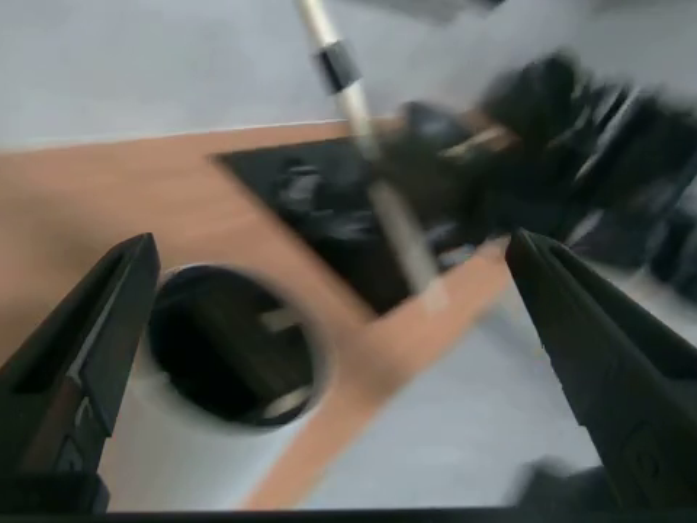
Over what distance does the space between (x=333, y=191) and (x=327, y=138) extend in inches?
8.70

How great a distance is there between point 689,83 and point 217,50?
167.3 centimetres

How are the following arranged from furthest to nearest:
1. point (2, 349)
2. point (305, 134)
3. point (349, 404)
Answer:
1. point (305, 134)
2. point (349, 404)
3. point (2, 349)

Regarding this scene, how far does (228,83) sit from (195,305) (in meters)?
0.715

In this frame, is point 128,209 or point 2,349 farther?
point 128,209

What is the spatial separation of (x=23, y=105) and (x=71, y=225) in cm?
20.8

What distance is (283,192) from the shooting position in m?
0.910

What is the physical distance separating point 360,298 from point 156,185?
0.384 metres

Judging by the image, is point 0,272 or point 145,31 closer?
point 0,272

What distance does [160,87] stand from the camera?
2.618 ft

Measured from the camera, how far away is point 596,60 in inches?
69.95

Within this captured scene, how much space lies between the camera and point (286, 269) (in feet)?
2.461

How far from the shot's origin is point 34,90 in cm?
62.1

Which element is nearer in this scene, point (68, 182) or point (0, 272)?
point (0, 272)

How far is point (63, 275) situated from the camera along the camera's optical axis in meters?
0.515

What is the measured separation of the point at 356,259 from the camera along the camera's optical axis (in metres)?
0.882

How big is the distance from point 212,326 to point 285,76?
83.1cm

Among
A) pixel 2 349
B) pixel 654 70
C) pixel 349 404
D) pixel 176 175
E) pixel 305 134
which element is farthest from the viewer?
pixel 654 70

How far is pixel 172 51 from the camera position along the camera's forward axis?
76.2cm

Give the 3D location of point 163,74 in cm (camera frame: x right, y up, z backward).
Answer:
(-31.7, 32.1, -78.3)

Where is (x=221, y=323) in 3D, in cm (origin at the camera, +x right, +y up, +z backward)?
(-9.0, -4.3, -32.7)

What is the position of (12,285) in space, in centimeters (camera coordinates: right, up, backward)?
(-36.2, -2.6, -47.2)

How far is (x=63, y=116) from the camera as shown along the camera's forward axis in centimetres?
68.8
